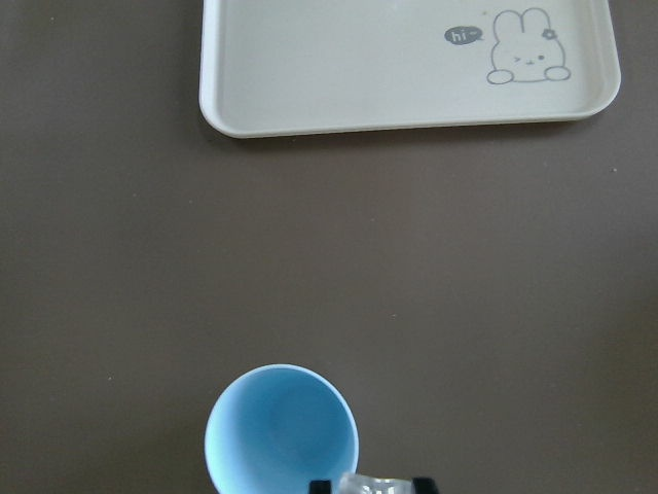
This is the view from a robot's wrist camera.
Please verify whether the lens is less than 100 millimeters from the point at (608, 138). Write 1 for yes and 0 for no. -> 0
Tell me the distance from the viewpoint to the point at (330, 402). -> 301 millimeters
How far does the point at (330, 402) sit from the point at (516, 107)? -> 247 millimeters
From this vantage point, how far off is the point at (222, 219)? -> 353 millimeters
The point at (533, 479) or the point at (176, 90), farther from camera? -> the point at (176, 90)
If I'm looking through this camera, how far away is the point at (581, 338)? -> 311 millimeters
